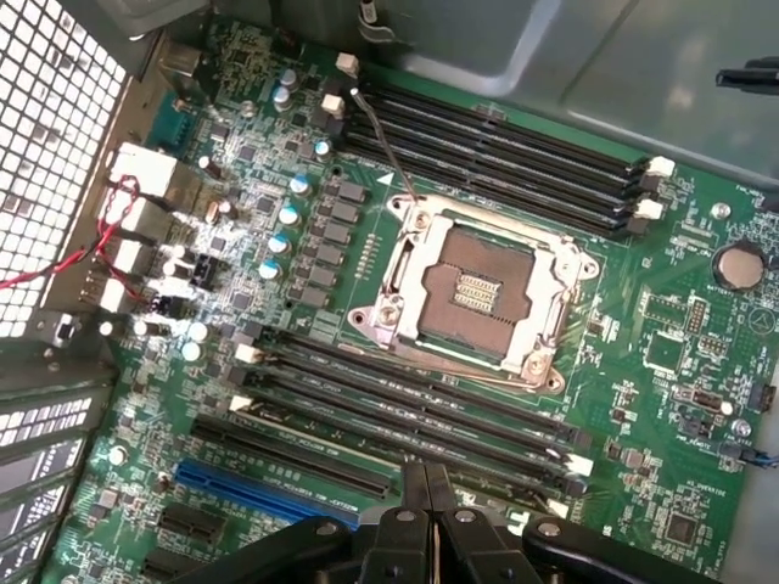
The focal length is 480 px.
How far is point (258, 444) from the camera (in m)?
0.21
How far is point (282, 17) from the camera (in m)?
0.22
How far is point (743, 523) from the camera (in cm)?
21.5
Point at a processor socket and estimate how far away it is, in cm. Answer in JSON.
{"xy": [480, 282], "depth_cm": 22.4}
